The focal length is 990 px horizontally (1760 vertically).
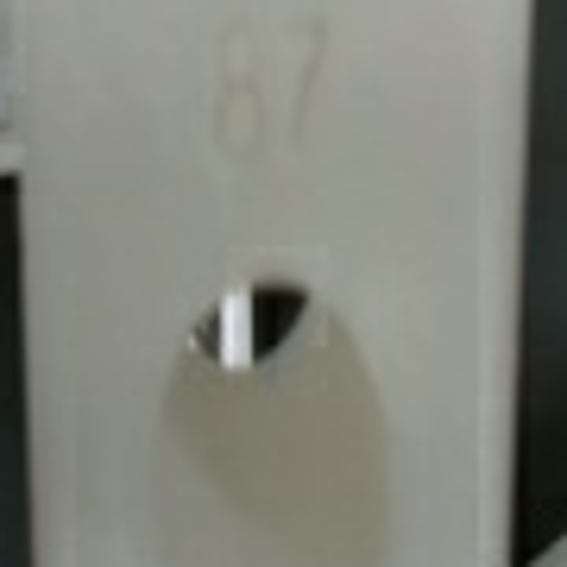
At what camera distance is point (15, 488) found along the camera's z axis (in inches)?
8.69

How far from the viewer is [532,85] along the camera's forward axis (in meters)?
0.229

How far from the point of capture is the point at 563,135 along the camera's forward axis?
23.2cm

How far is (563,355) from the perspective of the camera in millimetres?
238

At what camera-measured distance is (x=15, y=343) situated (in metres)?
0.216

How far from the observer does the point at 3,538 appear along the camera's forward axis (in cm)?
22.2
